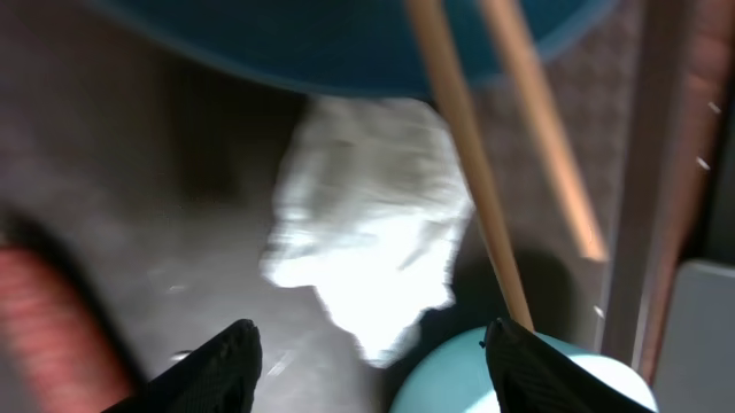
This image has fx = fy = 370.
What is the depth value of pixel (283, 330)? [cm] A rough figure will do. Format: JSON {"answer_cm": 15}
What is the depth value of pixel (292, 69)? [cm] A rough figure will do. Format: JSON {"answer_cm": 9}
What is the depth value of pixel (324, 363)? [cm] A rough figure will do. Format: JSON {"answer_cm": 15}
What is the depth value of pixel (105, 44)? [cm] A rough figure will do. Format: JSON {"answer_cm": 11}
